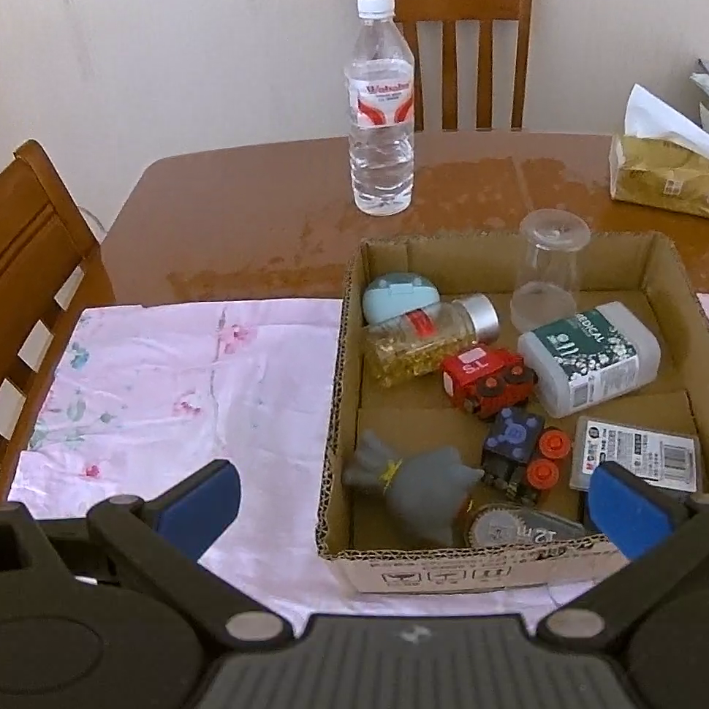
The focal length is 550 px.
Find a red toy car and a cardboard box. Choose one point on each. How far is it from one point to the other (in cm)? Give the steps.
Red toy car: pixel (484, 381), depth ≈ 35.1 cm
Cardboard box: pixel (695, 395), depth ≈ 35.6 cm
Offset in the image plane ≈ 15.9 cm
Depth offset = 35.6 - 35.1 = 0.5 cm
Distance = sqrt(offset in the image plane^2 + depth offset^2) = sqrt(15.9^2 + 0.5^2) = 15.9 cm
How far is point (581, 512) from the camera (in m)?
0.319
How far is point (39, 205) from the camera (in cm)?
48.6
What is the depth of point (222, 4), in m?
1.054
